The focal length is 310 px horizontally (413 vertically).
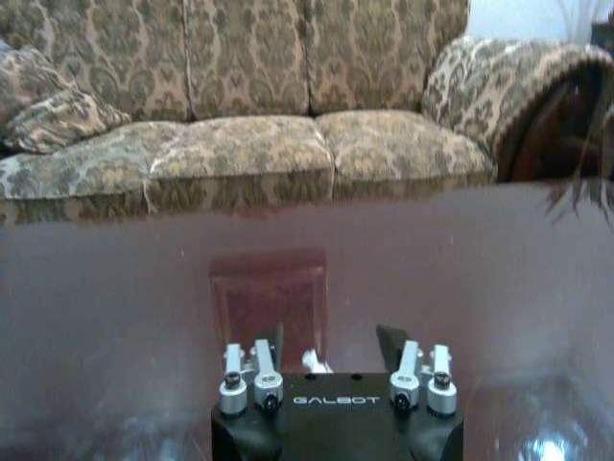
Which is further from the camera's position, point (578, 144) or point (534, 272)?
point (578, 144)

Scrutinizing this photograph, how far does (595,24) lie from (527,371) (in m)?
2.160

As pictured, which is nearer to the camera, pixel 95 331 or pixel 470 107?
pixel 95 331

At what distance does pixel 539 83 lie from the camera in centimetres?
92.5

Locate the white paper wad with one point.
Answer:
(312, 360)

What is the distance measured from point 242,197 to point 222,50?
2.373 feet

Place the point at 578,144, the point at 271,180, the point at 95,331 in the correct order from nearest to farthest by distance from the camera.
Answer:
the point at 95,331 → the point at 271,180 → the point at 578,144

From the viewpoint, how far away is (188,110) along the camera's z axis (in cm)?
140.6

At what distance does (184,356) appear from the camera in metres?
0.318

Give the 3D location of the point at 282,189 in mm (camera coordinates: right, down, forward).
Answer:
(-80, -100, 915)

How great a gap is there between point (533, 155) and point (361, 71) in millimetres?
740

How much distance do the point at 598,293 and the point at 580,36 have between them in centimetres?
214.7

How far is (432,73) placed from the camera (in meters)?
1.449

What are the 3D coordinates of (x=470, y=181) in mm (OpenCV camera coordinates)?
(503, -128, 975)

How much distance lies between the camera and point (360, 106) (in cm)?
145.5

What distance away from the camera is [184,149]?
1000 millimetres

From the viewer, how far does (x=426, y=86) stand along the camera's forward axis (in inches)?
57.65

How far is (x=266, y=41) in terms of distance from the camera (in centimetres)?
138.3
